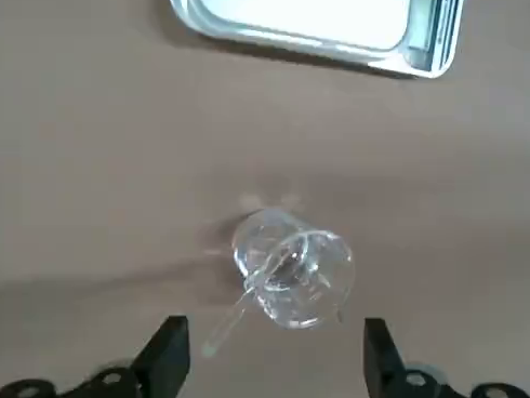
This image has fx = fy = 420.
Operator: Tell me whether the jaws would still fall short of the thin rod at (242, 305) once pushed 8.8 centimetres along their axis. Reply YES or NO.
Robot: YES.
Operator: Lateral offset direction of the thin rod at (242, 305) relative to the TCP: left or right?
Robot: My answer: left.
